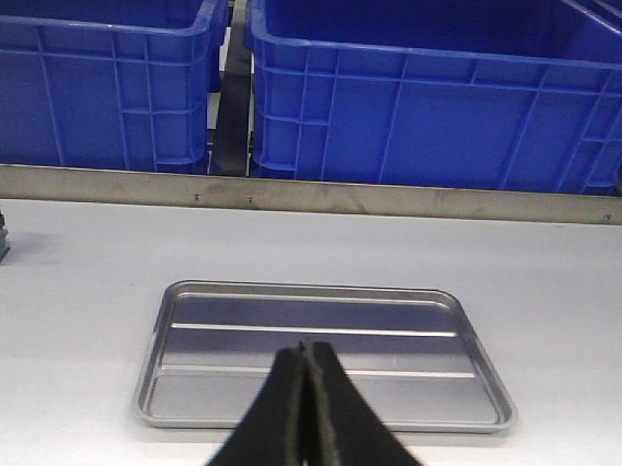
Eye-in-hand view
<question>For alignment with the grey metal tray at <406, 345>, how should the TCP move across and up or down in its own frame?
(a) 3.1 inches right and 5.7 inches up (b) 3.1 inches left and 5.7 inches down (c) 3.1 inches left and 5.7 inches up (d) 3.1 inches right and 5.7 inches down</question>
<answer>d</answer>
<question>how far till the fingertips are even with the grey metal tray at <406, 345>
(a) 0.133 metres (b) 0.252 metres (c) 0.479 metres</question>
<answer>b</answer>
